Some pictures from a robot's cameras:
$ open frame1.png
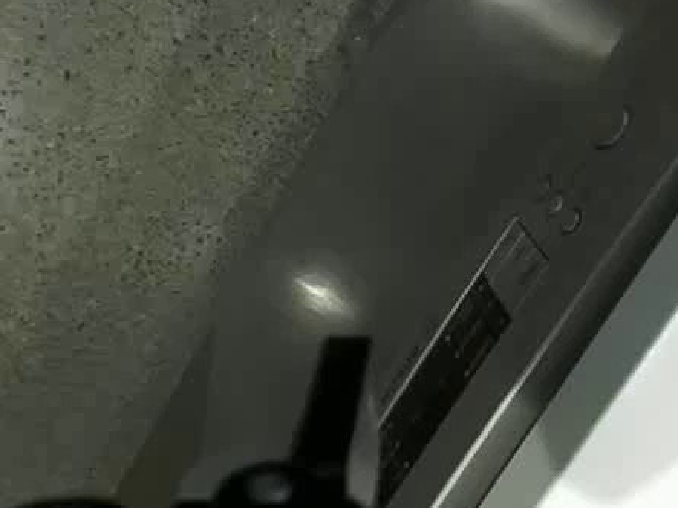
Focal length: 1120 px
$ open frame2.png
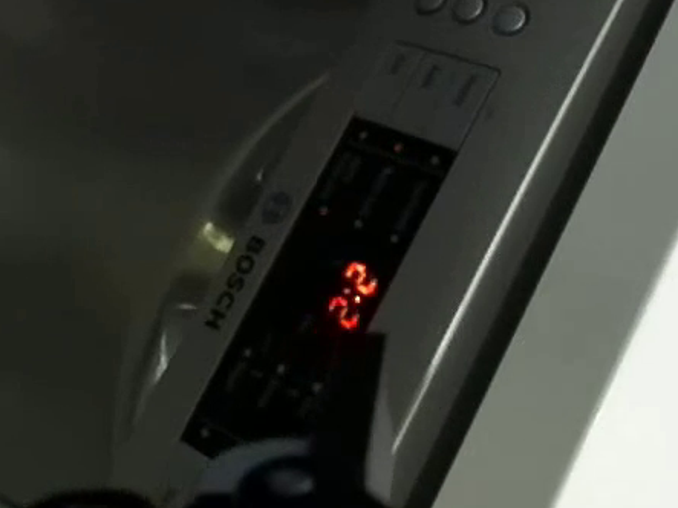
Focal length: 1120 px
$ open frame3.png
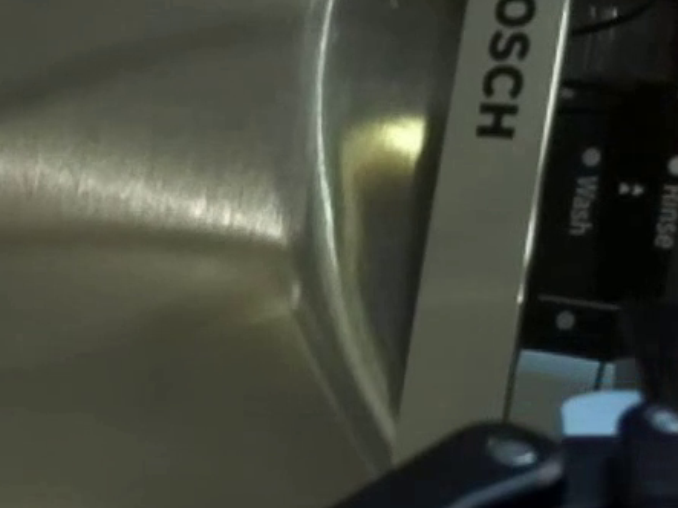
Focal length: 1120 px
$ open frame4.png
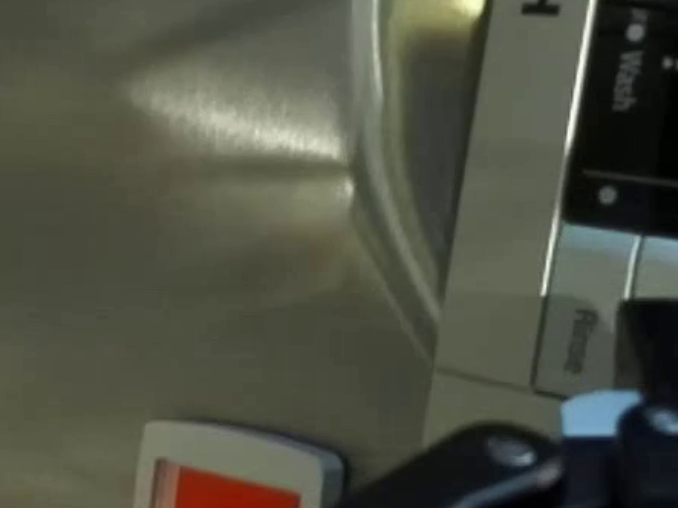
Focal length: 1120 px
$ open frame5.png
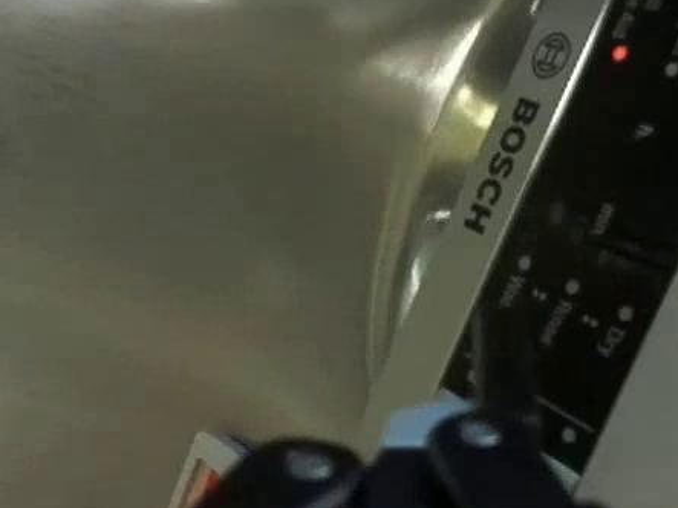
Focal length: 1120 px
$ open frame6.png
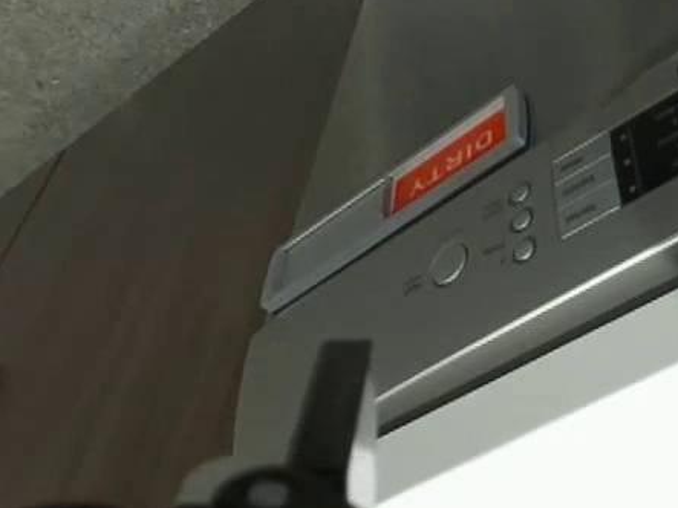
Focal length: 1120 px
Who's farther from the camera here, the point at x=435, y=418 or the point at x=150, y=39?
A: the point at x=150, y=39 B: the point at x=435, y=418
A: the point at x=150, y=39

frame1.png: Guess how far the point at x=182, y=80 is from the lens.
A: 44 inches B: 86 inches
A: 44 inches

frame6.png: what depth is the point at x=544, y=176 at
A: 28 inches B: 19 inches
B: 19 inches

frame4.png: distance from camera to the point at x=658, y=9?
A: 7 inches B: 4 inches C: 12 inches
A: 7 inches

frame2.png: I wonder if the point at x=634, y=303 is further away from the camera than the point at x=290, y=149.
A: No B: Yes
A: No

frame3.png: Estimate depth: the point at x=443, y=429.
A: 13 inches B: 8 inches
B: 8 inches

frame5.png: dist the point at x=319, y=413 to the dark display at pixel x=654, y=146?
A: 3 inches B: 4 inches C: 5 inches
C: 5 inches

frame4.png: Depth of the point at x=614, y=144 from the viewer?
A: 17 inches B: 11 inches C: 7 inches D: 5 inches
C: 7 inches

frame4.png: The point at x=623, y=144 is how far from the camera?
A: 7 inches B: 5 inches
A: 7 inches

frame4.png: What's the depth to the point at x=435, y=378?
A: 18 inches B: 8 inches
B: 8 inches

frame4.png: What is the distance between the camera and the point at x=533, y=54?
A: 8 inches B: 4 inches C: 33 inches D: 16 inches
A: 8 inches

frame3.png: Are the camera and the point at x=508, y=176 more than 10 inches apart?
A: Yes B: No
B: No

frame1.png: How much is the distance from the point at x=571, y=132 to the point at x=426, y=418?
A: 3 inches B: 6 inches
B: 6 inches

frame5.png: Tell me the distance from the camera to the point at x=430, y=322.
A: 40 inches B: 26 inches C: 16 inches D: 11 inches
D: 11 inches

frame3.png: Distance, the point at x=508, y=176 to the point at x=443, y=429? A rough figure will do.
2 inches.

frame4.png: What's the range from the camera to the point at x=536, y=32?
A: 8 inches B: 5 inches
A: 8 inches

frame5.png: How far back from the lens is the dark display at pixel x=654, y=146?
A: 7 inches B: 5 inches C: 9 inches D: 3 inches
C: 9 inches

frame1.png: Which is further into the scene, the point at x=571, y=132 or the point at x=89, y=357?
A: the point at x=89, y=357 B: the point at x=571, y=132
A: the point at x=89, y=357

